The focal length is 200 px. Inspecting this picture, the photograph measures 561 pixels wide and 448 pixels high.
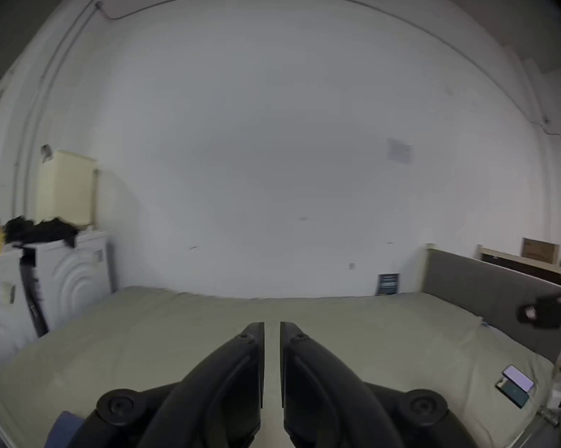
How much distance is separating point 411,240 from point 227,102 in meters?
1.543

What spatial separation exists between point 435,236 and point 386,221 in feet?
1.693

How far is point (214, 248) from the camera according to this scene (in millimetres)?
1150

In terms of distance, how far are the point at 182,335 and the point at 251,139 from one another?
108.0 centimetres

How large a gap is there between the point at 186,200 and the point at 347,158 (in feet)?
3.335

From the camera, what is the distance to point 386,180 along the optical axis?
1.219 meters

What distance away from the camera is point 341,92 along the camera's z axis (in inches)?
45.78

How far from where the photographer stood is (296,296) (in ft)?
3.951

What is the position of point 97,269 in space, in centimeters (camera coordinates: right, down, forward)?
(-108.7, 25.6, 85.8)

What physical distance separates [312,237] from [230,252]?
497 mm

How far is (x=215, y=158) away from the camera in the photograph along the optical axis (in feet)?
3.700

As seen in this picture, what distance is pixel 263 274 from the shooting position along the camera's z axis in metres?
1.179

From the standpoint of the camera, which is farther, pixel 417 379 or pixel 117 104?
pixel 117 104

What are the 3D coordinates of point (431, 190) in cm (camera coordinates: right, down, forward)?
(113.5, -27.1, 125.7)

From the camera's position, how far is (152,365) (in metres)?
0.445

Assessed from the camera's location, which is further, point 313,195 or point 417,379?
point 313,195

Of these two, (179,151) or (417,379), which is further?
(179,151)

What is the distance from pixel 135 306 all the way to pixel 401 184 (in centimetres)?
174.4

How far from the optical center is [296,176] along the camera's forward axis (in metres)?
1.171

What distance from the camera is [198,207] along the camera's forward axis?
3.715ft

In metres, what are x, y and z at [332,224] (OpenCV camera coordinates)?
(0.315, -0.002, 1.203)
